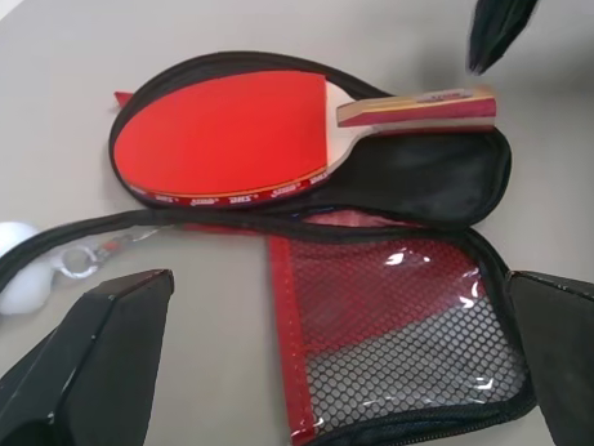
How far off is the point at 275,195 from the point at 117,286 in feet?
0.590

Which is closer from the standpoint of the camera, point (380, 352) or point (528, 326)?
point (528, 326)

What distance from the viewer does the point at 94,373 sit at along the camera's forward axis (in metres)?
0.065

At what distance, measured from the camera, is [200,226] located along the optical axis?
27.1 cm

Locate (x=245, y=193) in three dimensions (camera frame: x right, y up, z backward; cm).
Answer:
(-2.6, 1.4, -26.2)

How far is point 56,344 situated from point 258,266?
0.186m

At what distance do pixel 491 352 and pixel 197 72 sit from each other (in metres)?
0.266

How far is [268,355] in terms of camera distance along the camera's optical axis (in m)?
0.220

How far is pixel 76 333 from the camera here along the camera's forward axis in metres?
0.069

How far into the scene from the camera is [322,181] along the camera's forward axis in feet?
0.887

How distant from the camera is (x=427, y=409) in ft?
0.606

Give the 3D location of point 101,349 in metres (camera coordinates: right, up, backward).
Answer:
(-0.026, -0.017, -0.068)

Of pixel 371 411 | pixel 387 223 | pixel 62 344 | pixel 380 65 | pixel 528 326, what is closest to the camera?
pixel 62 344

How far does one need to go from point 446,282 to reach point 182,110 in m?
0.193

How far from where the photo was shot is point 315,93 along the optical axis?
31.5 centimetres

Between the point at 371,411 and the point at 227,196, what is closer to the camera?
the point at 371,411

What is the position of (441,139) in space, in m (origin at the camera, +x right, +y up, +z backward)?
(0.080, 0.046, -0.285)

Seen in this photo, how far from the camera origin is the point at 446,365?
0.663ft

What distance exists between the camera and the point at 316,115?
300 mm

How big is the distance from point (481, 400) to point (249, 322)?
0.341 feet

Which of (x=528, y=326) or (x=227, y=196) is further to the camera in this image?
(x=227, y=196)

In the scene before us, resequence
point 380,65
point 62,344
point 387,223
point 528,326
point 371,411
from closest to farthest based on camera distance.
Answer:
1. point 62,344
2. point 528,326
3. point 371,411
4. point 387,223
5. point 380,65

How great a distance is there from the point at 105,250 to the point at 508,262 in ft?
0.667
